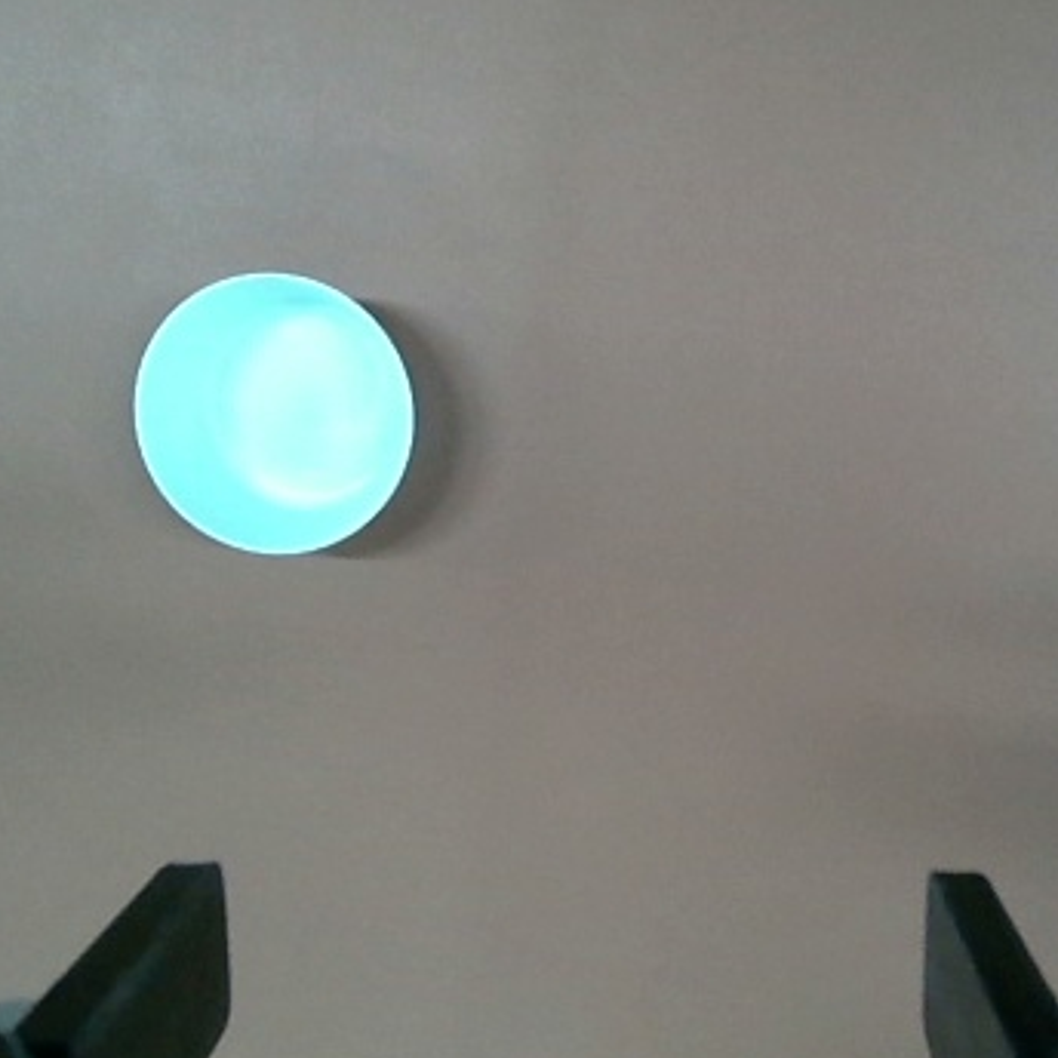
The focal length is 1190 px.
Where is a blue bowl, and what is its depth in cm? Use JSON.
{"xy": [275, 410], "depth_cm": 53.8}
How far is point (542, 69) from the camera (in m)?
0.525
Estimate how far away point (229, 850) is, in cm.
57.2
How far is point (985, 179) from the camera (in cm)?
52.3
